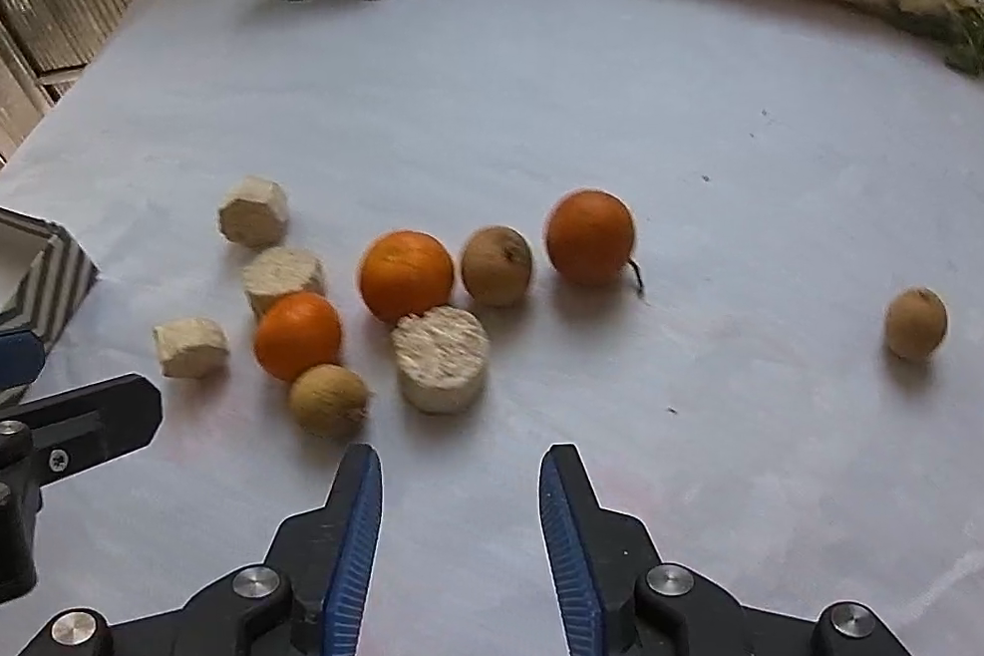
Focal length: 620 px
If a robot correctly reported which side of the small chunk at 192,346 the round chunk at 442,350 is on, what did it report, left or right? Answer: right
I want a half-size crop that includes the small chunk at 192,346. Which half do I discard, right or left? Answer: right
